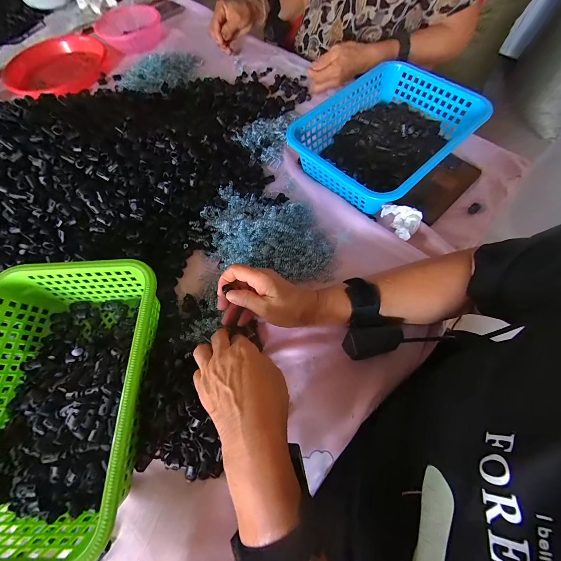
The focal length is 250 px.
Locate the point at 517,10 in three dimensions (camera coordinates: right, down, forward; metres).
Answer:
(1.091, -1.241, 1.169)

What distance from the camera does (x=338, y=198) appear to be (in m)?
0.439

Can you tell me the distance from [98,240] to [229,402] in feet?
1.005

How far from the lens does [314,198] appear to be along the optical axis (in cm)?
45.3

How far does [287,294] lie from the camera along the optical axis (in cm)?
30.5

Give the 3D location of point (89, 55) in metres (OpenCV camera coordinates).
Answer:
(-0.517, -0.608, 0.689)

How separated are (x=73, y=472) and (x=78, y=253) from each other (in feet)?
0.866

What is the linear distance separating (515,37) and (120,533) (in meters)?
2.053

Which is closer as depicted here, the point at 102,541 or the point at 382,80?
the point at 102,541

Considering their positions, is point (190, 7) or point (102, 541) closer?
point (102, 541)

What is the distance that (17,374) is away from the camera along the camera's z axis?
1.092 ft

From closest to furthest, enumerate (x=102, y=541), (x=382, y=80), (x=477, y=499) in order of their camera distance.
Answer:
(x=477, y=499)
(x=102, y=541)
(x=382, y=80)

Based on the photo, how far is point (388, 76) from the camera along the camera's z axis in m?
0.495

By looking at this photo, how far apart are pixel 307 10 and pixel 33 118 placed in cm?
66.7

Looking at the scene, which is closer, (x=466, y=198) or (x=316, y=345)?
(x=316, y=345)

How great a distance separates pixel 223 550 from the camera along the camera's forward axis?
0.259 metres

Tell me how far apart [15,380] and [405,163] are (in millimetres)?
668

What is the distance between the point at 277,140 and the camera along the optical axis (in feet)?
1.673

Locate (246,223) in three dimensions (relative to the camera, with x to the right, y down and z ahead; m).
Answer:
(-0.054, -0.091, 0.406)

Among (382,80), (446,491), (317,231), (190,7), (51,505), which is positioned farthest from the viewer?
(190,7)

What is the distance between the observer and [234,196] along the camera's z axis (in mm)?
438

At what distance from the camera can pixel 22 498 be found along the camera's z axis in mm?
262

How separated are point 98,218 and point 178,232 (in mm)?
107
